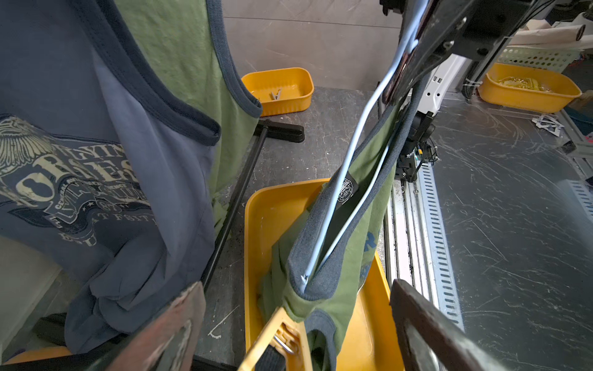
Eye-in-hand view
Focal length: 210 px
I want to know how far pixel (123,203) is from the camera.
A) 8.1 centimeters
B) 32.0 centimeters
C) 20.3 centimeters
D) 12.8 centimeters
B
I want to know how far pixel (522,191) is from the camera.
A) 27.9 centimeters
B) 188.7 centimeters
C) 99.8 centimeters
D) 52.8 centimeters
D
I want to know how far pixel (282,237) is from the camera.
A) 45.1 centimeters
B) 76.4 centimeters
A
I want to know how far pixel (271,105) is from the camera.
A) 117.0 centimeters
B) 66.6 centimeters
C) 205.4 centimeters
B
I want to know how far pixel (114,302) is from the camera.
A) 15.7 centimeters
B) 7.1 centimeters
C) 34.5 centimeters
C
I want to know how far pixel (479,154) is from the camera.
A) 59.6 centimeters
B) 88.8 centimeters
A
